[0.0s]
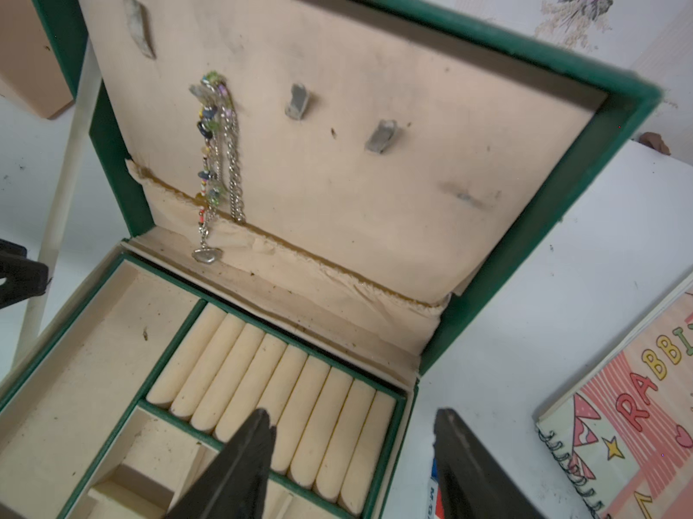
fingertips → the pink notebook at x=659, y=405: 317 mm.
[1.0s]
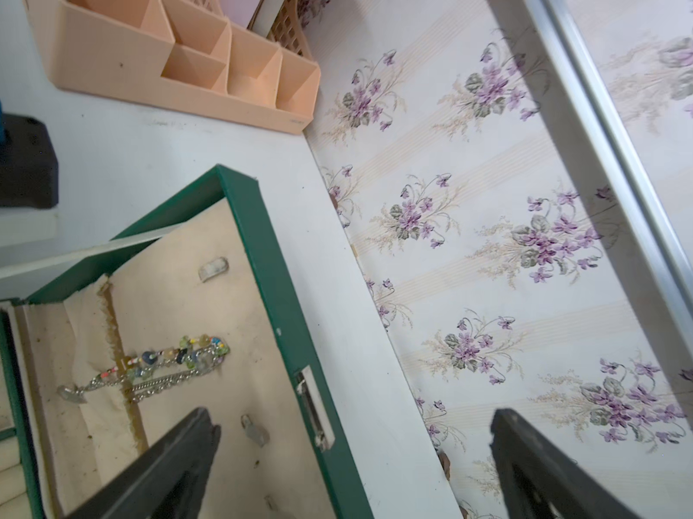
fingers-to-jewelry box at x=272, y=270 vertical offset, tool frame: Up: 18 mm.
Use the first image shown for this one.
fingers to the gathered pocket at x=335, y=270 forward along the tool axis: 97 mm.
